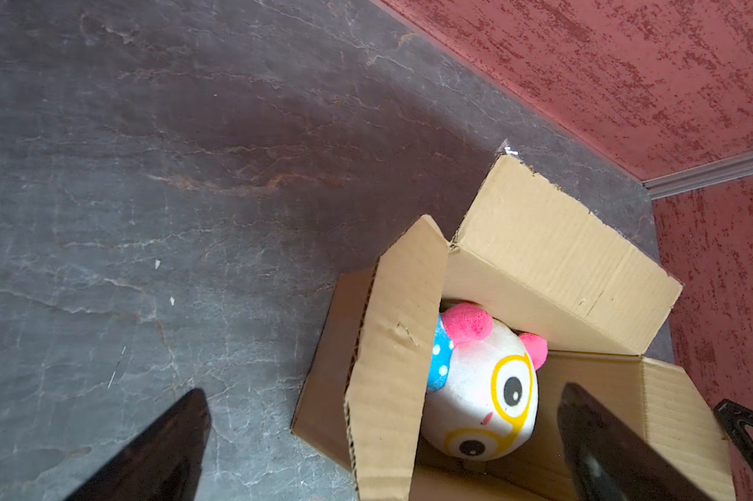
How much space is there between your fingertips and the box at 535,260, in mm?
Something like 192 mm.

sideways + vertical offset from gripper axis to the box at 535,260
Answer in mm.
Move the gripper 110 mm right and 58 mm down.

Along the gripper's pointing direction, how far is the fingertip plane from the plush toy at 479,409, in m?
It's 0.126 m.

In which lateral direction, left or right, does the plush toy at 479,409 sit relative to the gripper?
I'd say right.

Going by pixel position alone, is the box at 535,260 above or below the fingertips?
In the picture, the box at 535,260 is above the fingertips.

